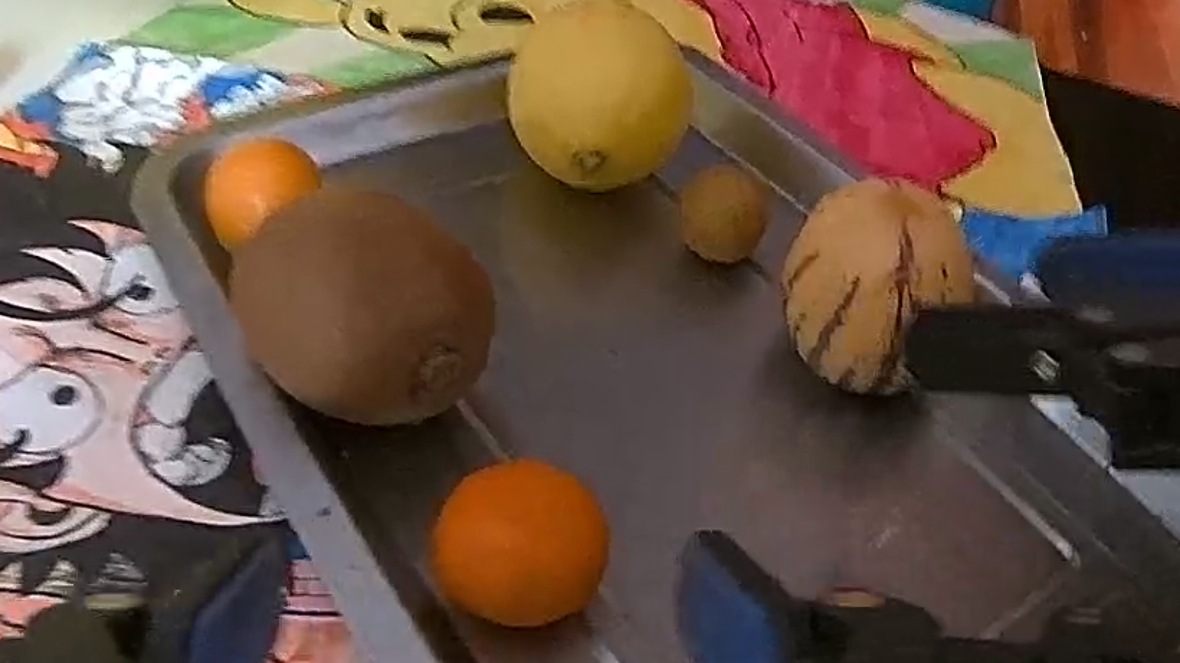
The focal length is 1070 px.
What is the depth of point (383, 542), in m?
0.218
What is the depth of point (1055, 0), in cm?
70.1
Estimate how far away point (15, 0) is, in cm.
43.3
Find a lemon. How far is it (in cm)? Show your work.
Position in the image: (602, 89)
Edges: (563, 6), (633, 181)
Span in the image = √((633 − 563)² + (181 − 6)²) = 188 px
True span ≈ 5.7 cm
Distance from the camera = focal length × true span ÷ span in the image = 1070 × 5.7 ÷ 188 = 32.4 cm
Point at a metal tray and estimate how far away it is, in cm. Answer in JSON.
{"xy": [651, 370], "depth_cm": 26.9}
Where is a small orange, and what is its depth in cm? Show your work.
Position in the image: (523, 531)
Edges: (438, 516), (603, 571)
Span in the image = √((603 − 438)² + (571 − 516)²) = 174 px
True span ≈ 3.4 cm
Distance from the camera = focal length × true span ÷ span in the image = 1070 × 3.4 ÷ 174 = 20.9 cm
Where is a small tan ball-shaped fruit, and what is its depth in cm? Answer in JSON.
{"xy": [882, 252], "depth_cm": 23.8}
